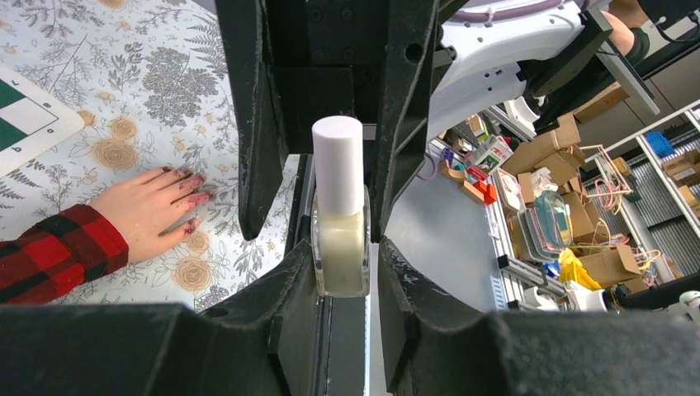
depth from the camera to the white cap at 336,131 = 107 mm.
